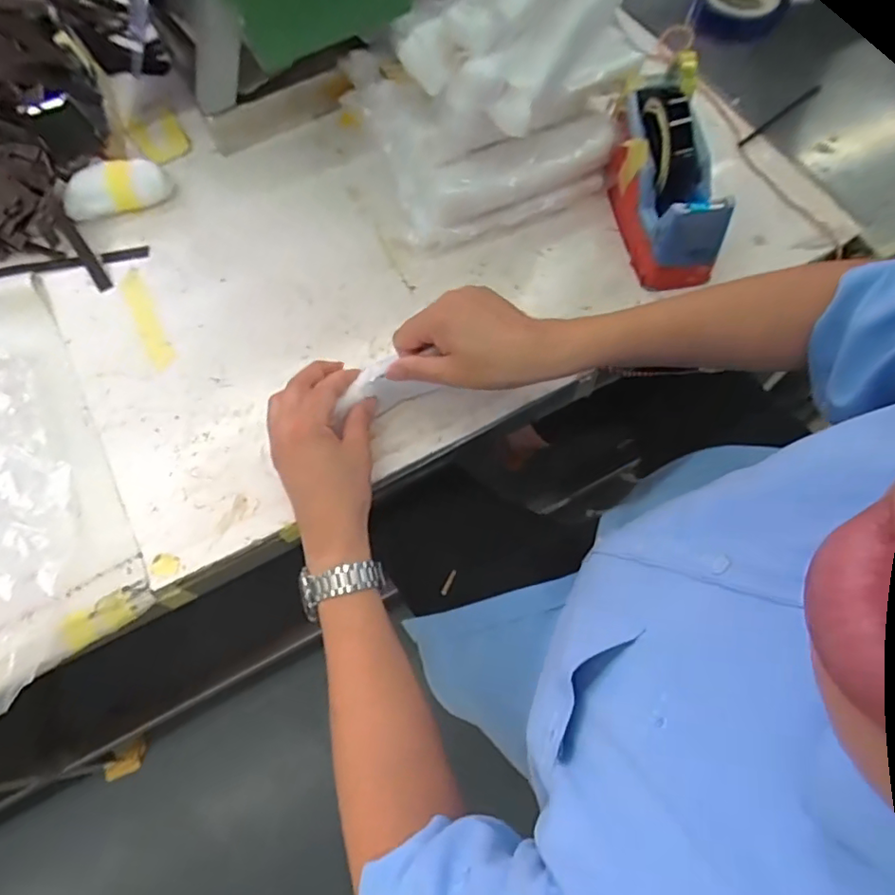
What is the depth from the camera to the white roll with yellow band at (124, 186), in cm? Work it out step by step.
Opposite edges: (62, 197), (169, 176)
Real span across the view ~ 12.6 cm
Span in pixels = sqrt((169 - 62)**2 + (197 - 176)**2) = 109 px
Focal length ~ 570 px
Distance = focal length * real span / span in pixels = 570 * 12.6 / 109 = 65.9 cm
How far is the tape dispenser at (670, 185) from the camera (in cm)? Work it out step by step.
Opposite edges: (638, 76), (693, 287)
Real span across the view ~ 21.7 cm
Span in pixels = sqrt((693 - 638)**2 + (287 - 76)**2) = 218 px
Distance = focal length * real span / span in pixels = 570 * 21.7 / 218 = 56.7 cm
